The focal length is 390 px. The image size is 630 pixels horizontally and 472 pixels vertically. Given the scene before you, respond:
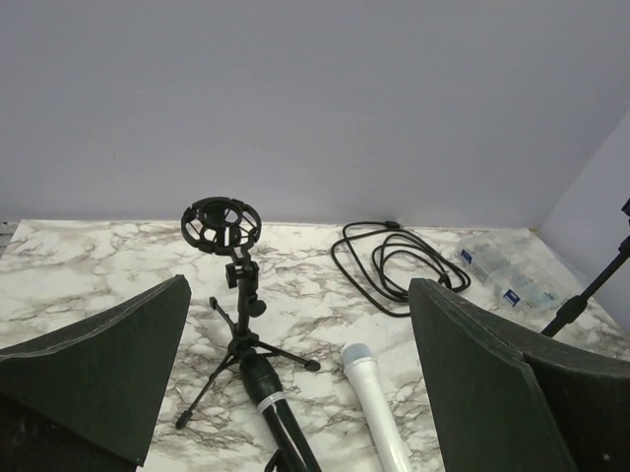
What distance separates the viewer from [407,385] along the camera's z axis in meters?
0.566

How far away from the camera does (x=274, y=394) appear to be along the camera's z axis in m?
0.475

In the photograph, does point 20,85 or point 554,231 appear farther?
point 554,231

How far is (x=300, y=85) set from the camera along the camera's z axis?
612mm

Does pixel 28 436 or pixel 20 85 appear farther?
pixel 20 85

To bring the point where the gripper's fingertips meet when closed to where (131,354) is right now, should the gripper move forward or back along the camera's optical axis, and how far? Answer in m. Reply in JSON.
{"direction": "back", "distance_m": 0.047}

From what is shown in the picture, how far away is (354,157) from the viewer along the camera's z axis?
0.727m

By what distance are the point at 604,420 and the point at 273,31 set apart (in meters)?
0.604

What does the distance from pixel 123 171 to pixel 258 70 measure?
28.5 centimetres

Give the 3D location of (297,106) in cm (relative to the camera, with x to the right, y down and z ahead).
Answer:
(-3.3, -22.2, 63.5)

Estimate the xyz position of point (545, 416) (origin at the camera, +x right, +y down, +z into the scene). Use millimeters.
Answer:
(38, 29, 63)

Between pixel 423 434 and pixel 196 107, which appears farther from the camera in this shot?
pixel 196 107

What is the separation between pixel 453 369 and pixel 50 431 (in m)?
0.092

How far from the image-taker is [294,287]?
66.6cm

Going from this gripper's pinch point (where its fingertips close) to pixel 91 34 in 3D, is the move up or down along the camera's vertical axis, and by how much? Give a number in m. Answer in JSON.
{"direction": "up", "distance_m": 0.293}

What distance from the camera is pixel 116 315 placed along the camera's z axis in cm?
10.3

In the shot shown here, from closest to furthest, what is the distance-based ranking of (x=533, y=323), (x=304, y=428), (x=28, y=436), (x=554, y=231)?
1. (x=28, y=436)
2. (x=304, y=428)
3. (x=533, y=323)
4. (x=554, y=231)

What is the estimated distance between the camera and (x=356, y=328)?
0.627m

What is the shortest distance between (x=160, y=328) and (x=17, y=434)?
0.058m

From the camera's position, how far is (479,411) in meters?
0.088

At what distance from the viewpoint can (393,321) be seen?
65.4 centimetres

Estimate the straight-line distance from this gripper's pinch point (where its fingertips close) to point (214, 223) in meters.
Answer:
0.334

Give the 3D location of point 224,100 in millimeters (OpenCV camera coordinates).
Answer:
(-146, -220, 604)

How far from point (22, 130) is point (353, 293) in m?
0.579

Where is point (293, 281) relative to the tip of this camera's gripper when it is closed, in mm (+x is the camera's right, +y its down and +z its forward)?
(-35, 53, 526)

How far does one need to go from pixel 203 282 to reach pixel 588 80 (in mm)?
796

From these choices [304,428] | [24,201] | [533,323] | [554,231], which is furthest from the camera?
[554,231]
